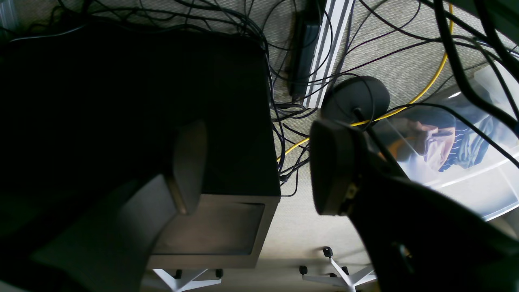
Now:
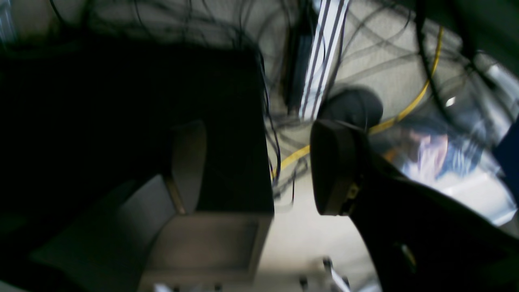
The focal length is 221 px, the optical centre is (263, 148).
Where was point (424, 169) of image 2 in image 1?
[430, 159]
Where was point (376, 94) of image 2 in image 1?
[384, 84]
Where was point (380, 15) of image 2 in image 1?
[391, 2]
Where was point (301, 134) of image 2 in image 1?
[306, 124]
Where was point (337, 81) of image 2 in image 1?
[343, 70]
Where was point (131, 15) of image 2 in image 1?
[134, 1]
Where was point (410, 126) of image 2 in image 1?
[418, 117]
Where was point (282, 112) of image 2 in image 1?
[287, 102]
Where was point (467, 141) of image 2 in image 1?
[475, 132]
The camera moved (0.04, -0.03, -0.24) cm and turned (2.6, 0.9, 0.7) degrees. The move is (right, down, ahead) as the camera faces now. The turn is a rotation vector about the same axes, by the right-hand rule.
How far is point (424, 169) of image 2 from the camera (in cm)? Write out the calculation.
In image 1: (430, 159)
Lens distortion: small
With the camera's turn undone = (430, 159) rotated by (-2.6, -0.9, -0.7) degrees = (425, 167)
Disparity in y = 167 - 169 = -2 px, too small to triangulate
Estimated depth ~ 85.1 cm
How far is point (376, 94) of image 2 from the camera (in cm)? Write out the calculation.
In image 1: (384, 84)
Lens distortion: small
With the camera's turn undone = (384, 84) rotated by (-2.6, -0.9, -0.7) degrees = (377, 94)
Disparity in x = 377 - 376 = 1 px, too small to triangulate
Estimated depth ~ 72.4 cm
